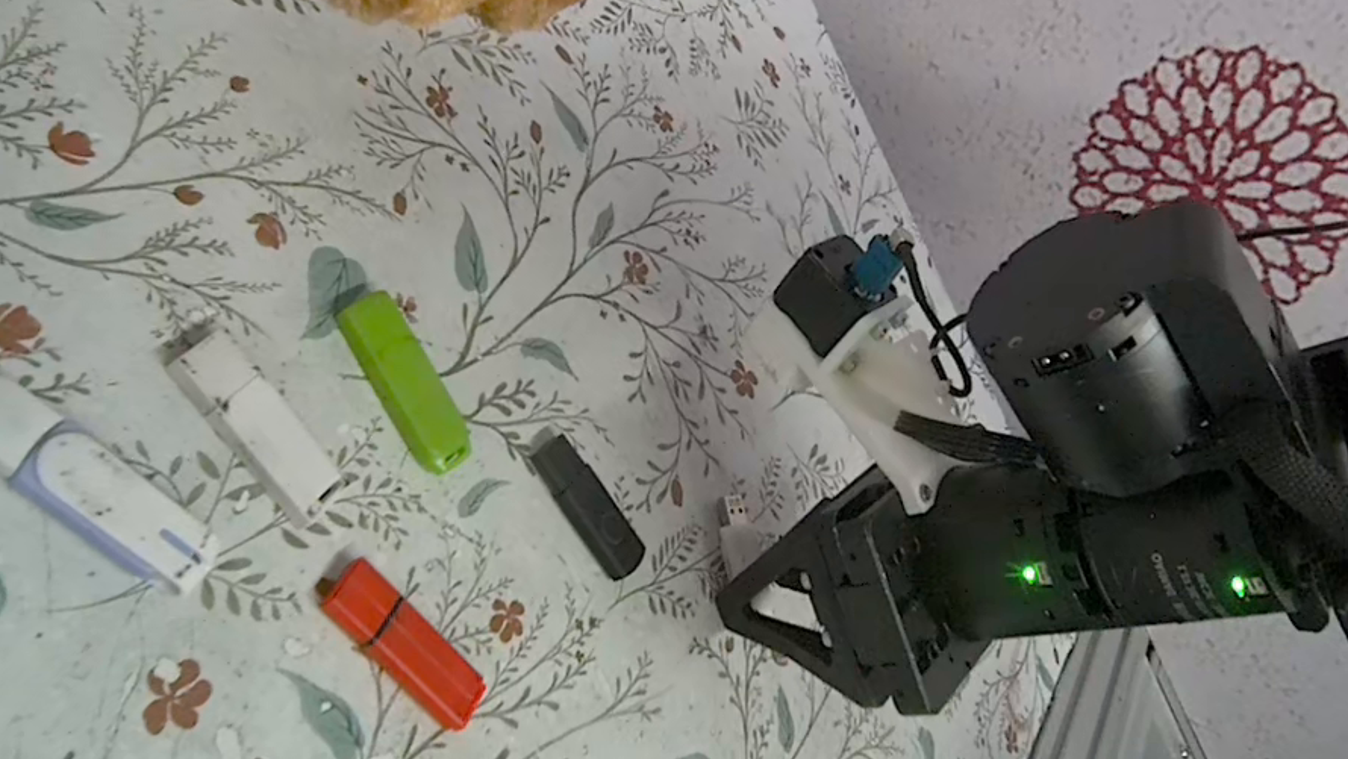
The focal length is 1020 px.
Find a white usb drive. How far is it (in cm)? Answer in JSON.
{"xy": [235, 397], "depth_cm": 29.1}
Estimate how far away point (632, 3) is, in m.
0.530
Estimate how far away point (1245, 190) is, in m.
0.672
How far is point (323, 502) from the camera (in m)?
0.305
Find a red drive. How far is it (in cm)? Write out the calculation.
Pixel: (367, 605)
Edges: (337, 577), (473, 713)
Apparent size = sqrt((473 - 337)**2 + (713 - 577)**2) = 192 px
Actual size ~ 5.7 cm
Distance from the camera = focal length * actual size / apparent size = 1020 * 5.7 / 192 = 30.3 cm
